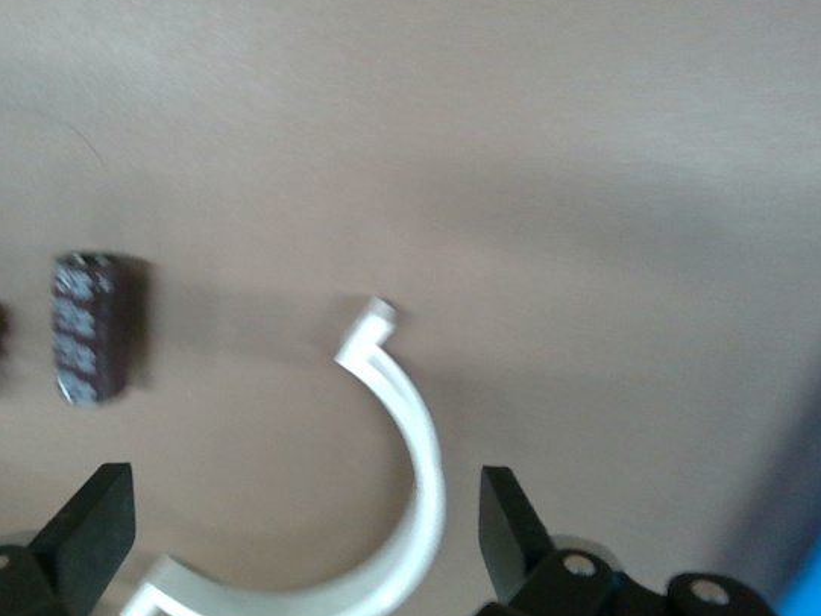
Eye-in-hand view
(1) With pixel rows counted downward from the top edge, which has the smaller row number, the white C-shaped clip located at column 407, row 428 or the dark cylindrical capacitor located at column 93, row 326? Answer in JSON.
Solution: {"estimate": "the dark cylindrical capacitor"}
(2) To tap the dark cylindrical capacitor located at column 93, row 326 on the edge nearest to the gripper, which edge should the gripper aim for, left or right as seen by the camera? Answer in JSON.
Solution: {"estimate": "right"}
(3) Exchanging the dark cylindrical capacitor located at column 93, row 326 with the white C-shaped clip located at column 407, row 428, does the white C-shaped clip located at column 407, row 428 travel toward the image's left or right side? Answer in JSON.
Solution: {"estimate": "left"}
